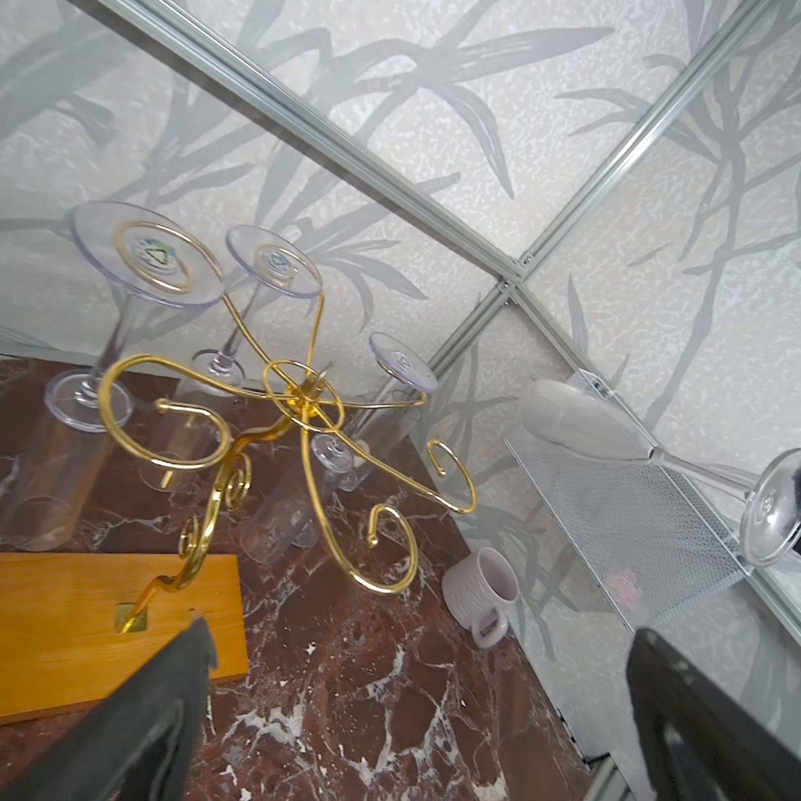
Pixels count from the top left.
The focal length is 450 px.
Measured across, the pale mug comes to 120mm.
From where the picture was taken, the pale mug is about 693mm away.
